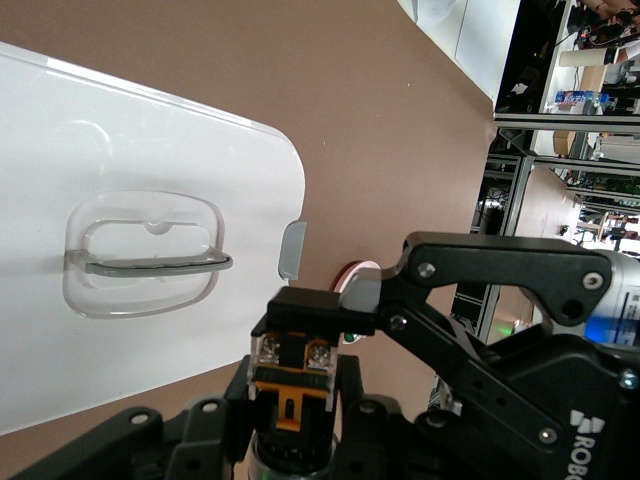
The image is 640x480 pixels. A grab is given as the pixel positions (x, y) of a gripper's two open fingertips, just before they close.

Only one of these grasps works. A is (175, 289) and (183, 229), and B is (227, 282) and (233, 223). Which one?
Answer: A

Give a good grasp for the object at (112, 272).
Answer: [[162, 293], [169, 224]]

